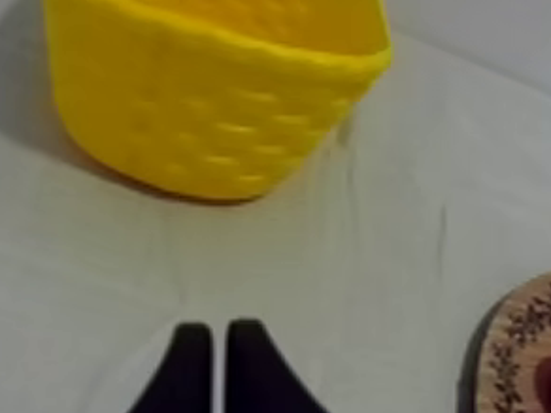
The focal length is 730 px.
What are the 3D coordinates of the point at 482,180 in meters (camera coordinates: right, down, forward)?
(0.164, -0.021, 0.562)

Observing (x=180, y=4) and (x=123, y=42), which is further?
(x=180, y=4)

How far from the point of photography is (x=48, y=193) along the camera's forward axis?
1.285ft

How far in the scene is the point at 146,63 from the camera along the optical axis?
0.346 metres

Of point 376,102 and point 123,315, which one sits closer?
point 123,315

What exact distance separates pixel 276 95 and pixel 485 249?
214 mm

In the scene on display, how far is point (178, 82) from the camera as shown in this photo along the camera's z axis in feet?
1.151

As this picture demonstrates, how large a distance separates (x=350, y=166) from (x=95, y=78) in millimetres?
217

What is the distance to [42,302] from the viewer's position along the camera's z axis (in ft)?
1.107

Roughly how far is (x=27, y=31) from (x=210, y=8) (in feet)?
0.463

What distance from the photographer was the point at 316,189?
1.600 feet

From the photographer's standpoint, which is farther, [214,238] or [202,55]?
[214,238]

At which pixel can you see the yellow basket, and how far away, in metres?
[217,66], 0.343 metres

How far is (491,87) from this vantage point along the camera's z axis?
69.9 centimetres

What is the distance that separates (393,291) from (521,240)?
14.2 centimetres

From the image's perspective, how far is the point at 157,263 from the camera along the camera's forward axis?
384 mm

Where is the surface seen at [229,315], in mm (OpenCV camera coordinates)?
(-24, 57, 375)

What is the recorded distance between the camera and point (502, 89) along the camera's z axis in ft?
2.309
